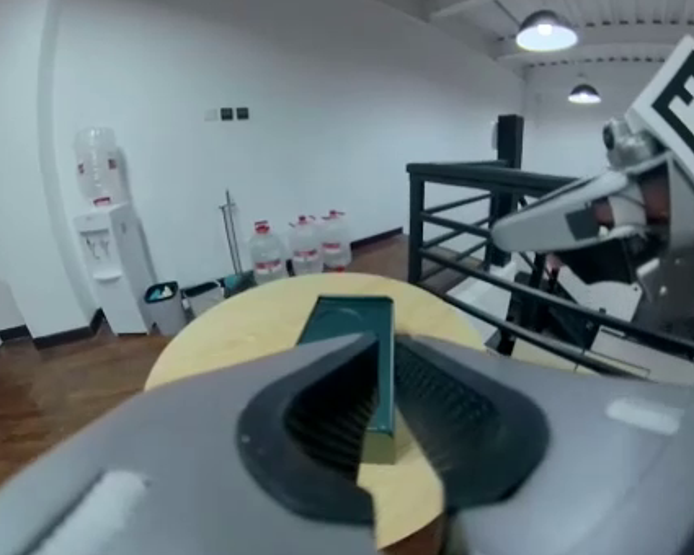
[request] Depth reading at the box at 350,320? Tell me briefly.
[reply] Close to 0.40m.
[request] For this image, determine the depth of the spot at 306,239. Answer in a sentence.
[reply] The depth is 1.90m.
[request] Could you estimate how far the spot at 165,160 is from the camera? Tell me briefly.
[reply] Maybe 1.30m.
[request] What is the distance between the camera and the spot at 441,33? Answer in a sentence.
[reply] The camera is 1.79m from the spot at 441,33.
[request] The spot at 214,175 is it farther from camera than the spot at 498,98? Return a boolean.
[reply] False
